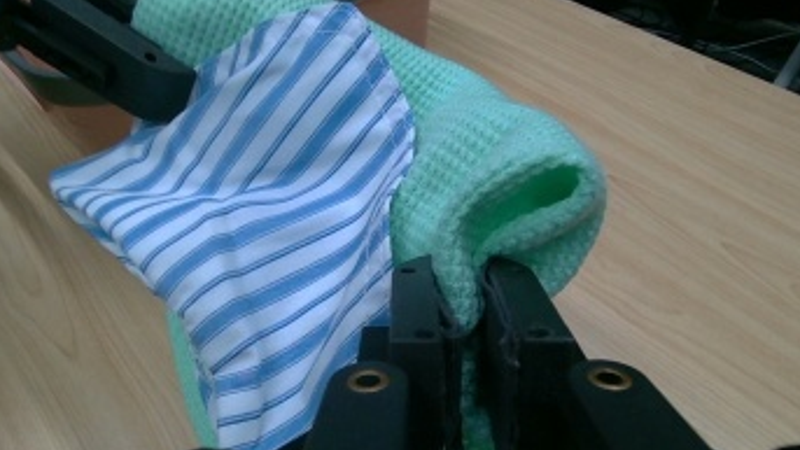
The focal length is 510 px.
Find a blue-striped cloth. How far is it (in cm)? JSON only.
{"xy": [234, 199], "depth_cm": 12.2}
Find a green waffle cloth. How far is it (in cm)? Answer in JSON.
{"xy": [502, 192], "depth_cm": 9.4}
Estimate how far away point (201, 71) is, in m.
0.144
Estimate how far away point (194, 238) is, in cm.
11.0
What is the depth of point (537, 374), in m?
0.073
